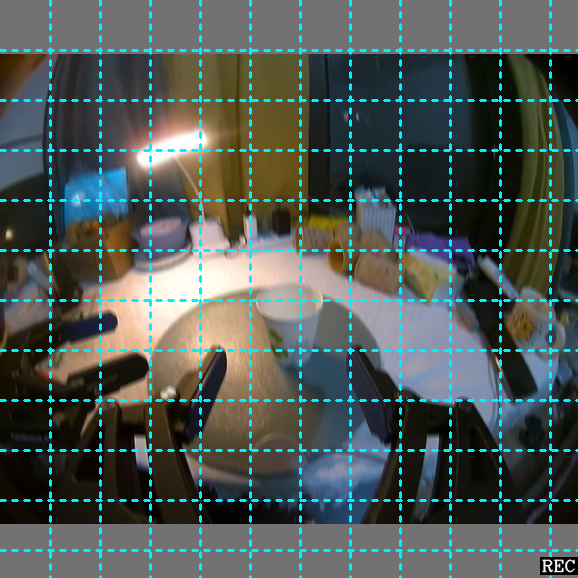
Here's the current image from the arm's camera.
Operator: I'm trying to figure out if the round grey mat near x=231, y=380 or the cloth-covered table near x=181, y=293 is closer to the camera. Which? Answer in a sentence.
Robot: Comparing the round grey mat near x=231, y=380 with the cloth-covered table near x=181, y=293, the nearer to the camera is the round grey mat.
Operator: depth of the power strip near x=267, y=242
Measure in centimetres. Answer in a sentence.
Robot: The depth of the power strip near x=267, y=242 is 55.1 centimeters.
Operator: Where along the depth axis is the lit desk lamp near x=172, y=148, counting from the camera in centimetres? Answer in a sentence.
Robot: Looking through the camera, the lit desk lamp near x=172, y=148 is about 32.8 centimeters away.
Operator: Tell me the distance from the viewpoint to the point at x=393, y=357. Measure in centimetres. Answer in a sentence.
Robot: As far as I can tell, the point at x=393, y=357 is 25.8 centimeters from the camera.
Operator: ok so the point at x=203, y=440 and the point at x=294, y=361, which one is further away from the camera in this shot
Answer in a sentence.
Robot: Of the point at x=203, y=440 and the point at x=294, y=361, the camera is farther from the point at x=294, y=361.
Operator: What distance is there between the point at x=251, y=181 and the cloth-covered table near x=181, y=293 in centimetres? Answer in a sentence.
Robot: The vector from the point at x=251, y=181 to the cloth-covered table near x=181, y=293 has a length of 33.2 centimeters.
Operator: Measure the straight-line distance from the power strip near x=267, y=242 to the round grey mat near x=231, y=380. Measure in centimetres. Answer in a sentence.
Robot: The straight-line distance between the power strip near x=267, y=242 and the round grey mat near x=231, y=380 is 38.6 centimeters.
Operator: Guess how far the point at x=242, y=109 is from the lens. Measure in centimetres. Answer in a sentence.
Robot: The point at x=242, y=109 has a depth from the camera of 39.5 centimeters.
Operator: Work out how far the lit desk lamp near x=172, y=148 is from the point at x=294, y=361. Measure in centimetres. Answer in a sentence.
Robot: The lit desk lamp near x=172, y=148 and the point at x=294, y=361 sit about 44.3 centimeters from each other.
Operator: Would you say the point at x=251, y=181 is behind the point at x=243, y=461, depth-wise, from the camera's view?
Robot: yes
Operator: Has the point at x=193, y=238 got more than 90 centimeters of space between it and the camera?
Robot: no
